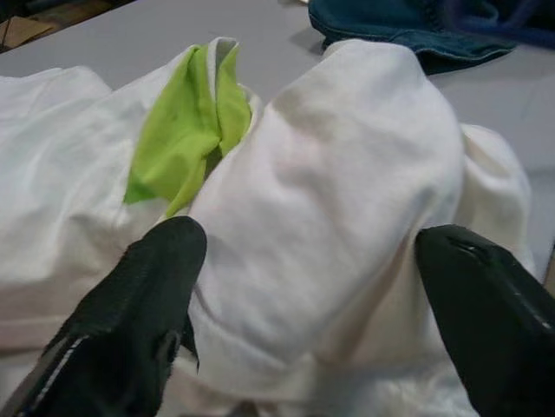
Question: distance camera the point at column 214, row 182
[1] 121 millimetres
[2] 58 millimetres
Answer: 1

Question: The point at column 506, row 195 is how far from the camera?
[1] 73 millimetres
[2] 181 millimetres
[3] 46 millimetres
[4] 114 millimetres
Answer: 4

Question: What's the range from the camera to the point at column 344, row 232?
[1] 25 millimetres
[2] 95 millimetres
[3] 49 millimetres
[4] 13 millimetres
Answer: 2

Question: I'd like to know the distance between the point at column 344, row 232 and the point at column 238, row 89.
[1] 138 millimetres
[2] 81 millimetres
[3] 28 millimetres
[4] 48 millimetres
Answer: 1

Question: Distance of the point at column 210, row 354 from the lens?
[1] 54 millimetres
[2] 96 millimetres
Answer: 2

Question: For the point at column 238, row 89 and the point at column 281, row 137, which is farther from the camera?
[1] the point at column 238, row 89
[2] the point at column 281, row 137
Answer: 1

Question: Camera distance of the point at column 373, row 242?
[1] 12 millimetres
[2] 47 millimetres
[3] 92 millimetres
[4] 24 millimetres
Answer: 3

